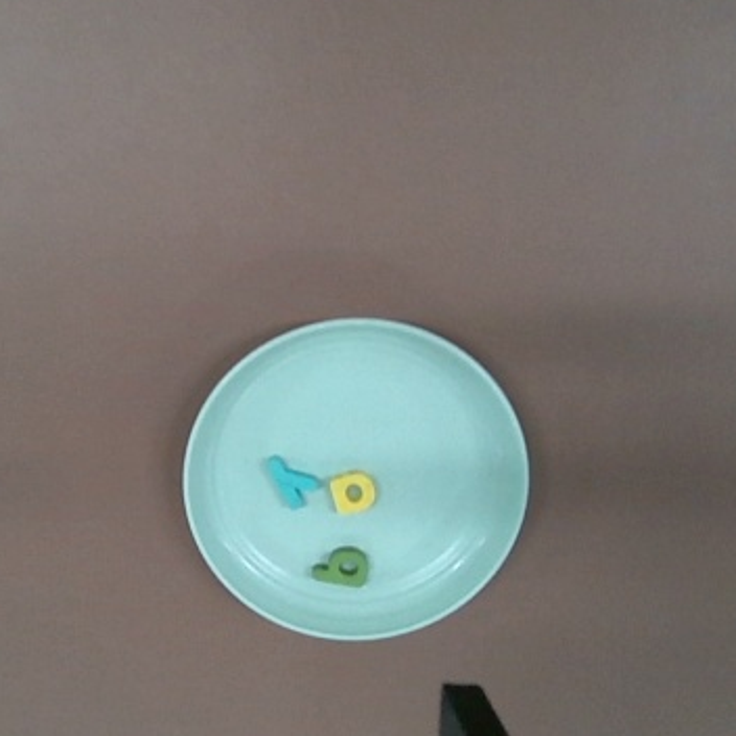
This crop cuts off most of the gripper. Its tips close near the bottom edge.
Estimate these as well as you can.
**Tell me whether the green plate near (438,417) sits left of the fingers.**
no

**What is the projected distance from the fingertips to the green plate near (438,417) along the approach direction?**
12.3 in

